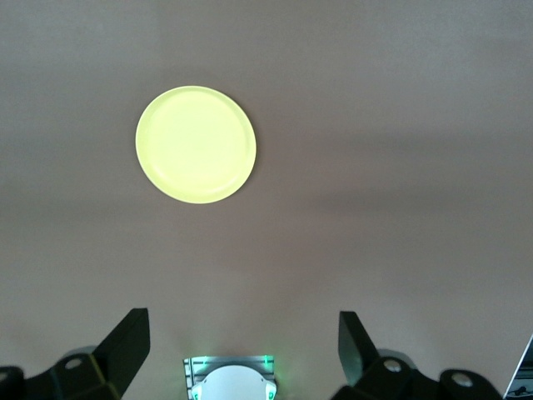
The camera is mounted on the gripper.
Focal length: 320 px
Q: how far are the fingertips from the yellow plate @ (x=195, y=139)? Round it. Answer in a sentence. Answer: From the end effector fingertips to the yellow plate @ (x=195, y=139) it is 39 centimeters.
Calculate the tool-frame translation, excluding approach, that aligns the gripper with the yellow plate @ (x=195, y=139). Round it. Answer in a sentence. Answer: To line the gripper up with the yellow plate @ (x=195, y=139) in its own frame, it should move 10 centimeters to the left and 12 centimeters up.
